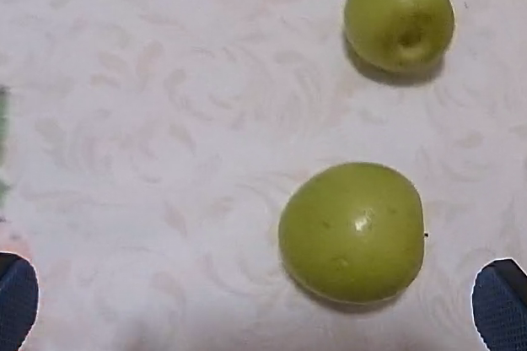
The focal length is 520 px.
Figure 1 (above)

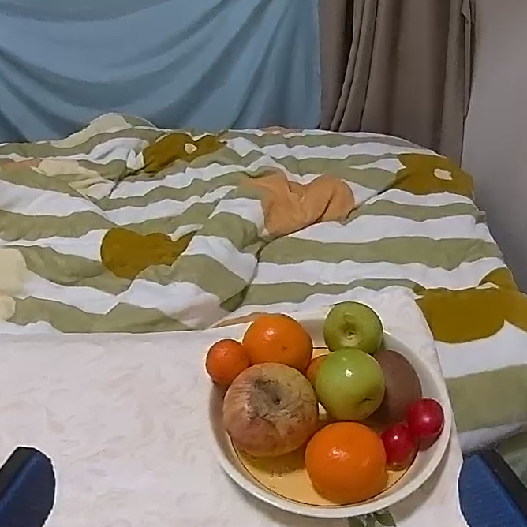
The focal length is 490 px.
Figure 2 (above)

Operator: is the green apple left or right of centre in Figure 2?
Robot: right
